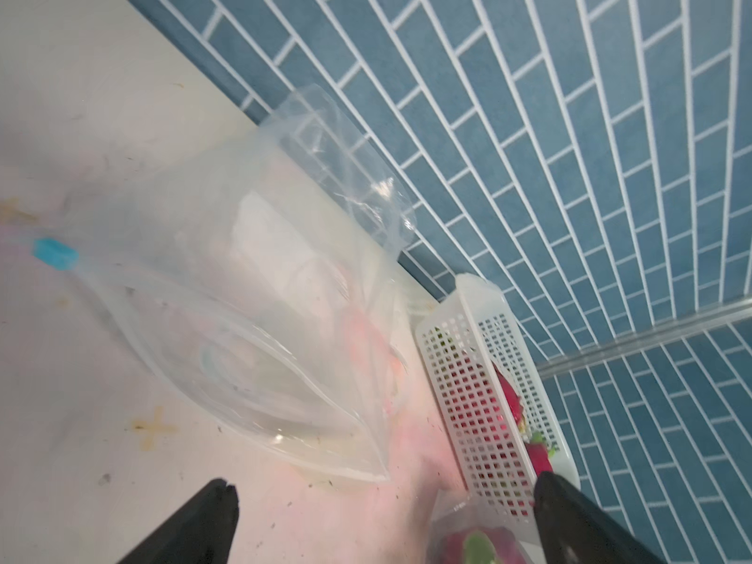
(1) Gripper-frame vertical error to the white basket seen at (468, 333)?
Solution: You'd move 0.131m down.
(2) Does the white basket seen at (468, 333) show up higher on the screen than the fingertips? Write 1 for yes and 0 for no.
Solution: 1.
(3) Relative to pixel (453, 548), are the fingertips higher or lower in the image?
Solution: The fingertips are higher in the image.
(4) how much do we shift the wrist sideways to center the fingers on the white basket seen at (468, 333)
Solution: For the white basket: 0.108m right.
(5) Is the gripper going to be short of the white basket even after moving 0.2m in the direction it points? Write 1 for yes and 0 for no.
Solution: 1
